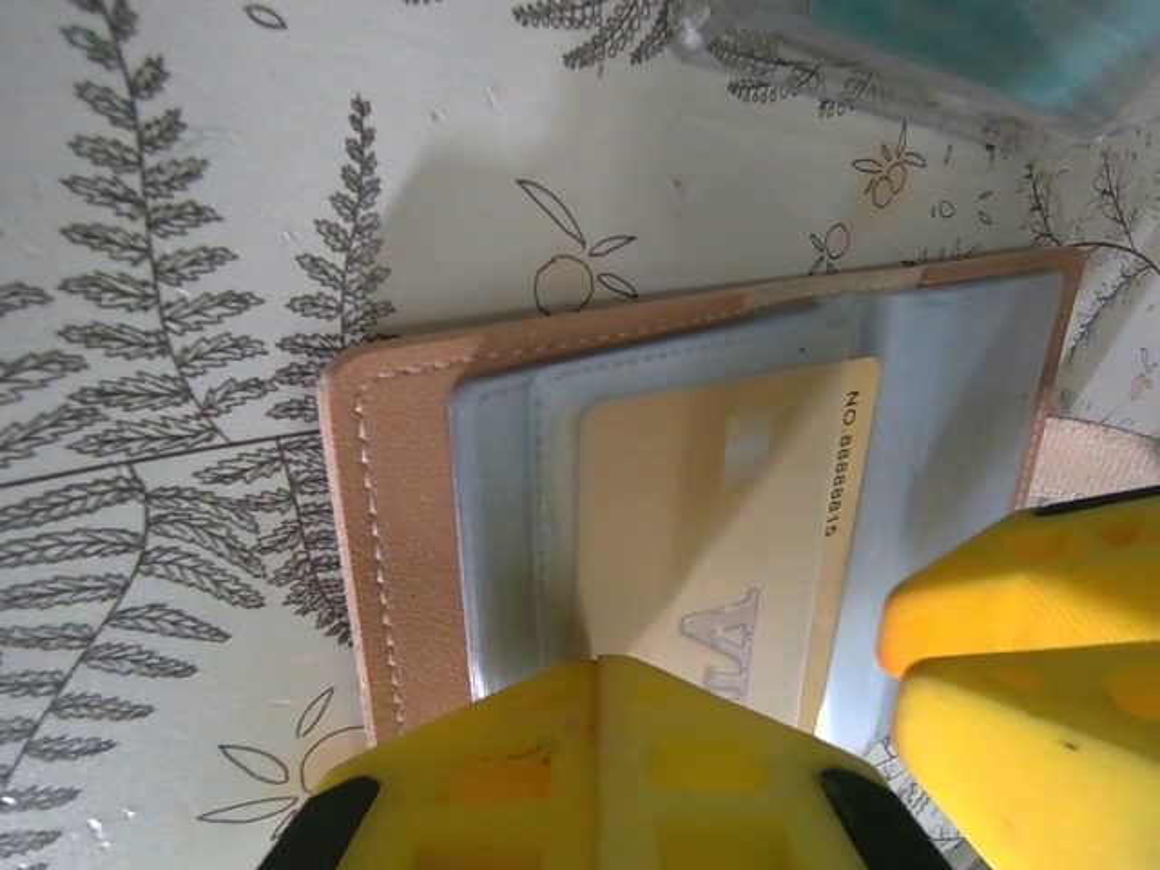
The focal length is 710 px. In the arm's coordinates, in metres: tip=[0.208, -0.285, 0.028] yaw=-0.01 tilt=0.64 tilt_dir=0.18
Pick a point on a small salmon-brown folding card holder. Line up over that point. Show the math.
Small salmon-brown folding card holder: pixel (695, 481)
Where the gripper would land: (569, 666)
Offset right in the picture ≈ 0.023 m
Offset up in the picture ≈ 0.023 m
Picture right, in the arm's axes = (cos(yaw), sin(yaw)) = (cos(-0.01), sin(-0.01)) = (1.000, -0.010)
Picture up, in the arm's axes = (-sin(yaw), cos(yaw)) = (0.010, 1.000)
Move = offset right × picture right + offset up × picture up = 0.023 × (1.000, -0.010) + 0.023 × (0.010, 1.000) = (0.023, 0.023) m
Target = tip + move = (0.208, -0.285) + (0.023, 0.023) = (0.231, -0.262) m
Length of the move = √(0.023² + 0.023²) = 0.033 m
Lined up before the move (within 0.02 m)? 0.033 ≥ 0.02, so no
